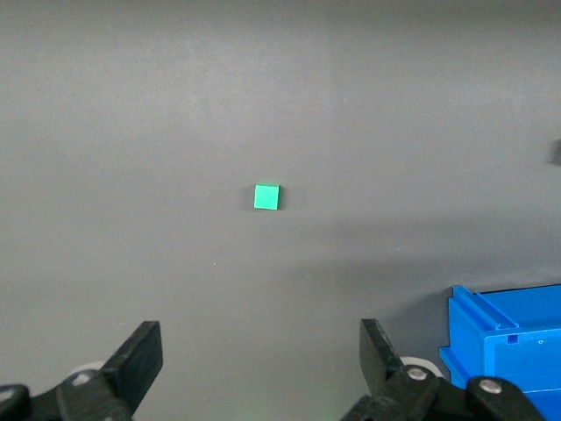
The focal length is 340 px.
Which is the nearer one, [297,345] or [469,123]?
[469,123]

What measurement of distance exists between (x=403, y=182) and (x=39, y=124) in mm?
590

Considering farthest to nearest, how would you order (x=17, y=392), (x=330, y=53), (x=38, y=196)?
1. (x=38, y=196)
2. (x=330, y=53)
3. (x=17, y=392)

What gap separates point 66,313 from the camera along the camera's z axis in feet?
1.994

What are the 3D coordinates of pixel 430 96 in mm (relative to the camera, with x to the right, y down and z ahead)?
(225, -179, 515)

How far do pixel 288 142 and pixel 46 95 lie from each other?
15.25 inches

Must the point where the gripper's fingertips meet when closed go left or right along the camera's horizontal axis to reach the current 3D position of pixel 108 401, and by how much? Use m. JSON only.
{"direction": "left", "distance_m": 0.038}

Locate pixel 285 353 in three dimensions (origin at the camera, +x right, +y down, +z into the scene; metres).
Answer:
(0.004, 0.253, 0.613)

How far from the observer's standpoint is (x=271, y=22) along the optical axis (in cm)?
49.8

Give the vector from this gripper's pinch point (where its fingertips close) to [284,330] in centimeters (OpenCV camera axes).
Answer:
(1.2, 14.4, 43.9)

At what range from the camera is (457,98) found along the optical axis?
51.4 cm

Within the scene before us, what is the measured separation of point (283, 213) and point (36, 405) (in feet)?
1.531

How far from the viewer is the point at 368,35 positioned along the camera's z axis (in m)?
0.499

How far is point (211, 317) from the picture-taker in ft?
1.975

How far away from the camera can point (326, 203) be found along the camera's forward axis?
1.816 ft

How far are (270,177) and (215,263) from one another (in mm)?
175

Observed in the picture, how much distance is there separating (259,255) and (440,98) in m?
0.378

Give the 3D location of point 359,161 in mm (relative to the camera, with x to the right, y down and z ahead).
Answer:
(121, -83, 538)

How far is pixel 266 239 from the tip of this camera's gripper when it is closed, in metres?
0.406

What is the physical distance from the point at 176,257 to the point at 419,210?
413mm

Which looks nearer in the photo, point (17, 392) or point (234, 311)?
point (17, 392)

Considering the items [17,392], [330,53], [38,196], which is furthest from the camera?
[38,196]

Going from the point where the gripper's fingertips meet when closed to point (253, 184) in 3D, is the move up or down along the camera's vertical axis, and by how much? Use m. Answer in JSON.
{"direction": "up", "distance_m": 0.110}

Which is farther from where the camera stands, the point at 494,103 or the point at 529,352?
the point at 529,352

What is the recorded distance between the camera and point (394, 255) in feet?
1.866

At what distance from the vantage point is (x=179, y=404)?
0.643m

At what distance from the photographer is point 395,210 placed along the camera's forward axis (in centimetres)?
55.3
